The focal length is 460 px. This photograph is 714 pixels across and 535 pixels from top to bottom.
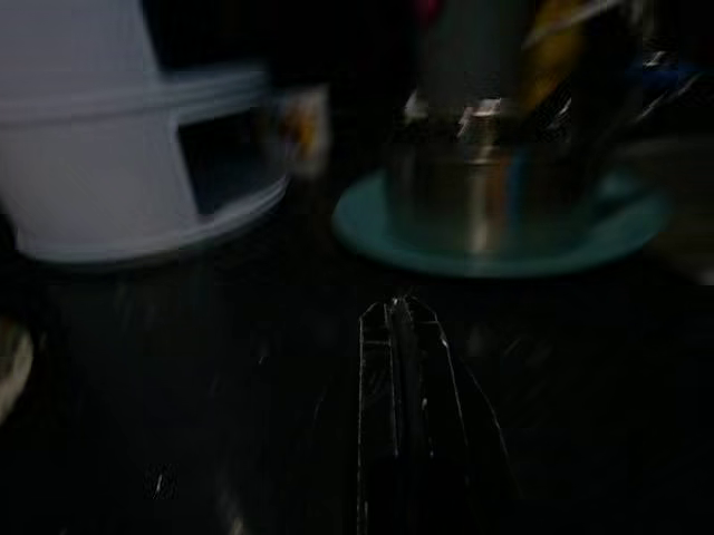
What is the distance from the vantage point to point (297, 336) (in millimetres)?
230

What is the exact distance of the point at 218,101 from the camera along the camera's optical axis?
324 mm

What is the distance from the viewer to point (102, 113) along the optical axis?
0.29 metres

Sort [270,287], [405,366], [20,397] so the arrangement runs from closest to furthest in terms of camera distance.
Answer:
[405,366] < [20,397] < [270,287]

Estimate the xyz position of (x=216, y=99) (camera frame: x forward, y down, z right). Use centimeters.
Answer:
(32.3, -11.7, -10.5)

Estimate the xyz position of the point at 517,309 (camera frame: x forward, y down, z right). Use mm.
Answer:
(232, 24, 79)

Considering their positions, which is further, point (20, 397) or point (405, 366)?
point (20, 397)

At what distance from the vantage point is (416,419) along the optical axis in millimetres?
70

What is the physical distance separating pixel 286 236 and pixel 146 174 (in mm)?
106

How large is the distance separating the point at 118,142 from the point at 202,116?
58 mm

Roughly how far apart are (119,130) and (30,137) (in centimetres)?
6.3

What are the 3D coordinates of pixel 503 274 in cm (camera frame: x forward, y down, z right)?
(25.3, 0.7, 7.9)

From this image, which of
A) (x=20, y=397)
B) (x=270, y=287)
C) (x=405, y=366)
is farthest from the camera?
(x=270, y=287)

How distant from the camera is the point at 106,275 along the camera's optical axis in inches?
12.09

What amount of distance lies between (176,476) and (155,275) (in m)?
0.17

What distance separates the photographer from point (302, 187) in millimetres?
456

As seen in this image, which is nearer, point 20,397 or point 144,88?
point 20,397

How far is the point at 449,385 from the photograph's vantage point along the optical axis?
7.7 centimetres

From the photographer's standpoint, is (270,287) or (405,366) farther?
(270,287)

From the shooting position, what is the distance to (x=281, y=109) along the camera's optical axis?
468mm

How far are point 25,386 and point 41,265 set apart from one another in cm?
15.9

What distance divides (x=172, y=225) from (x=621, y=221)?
0.31m

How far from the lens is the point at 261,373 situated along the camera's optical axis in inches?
8.09
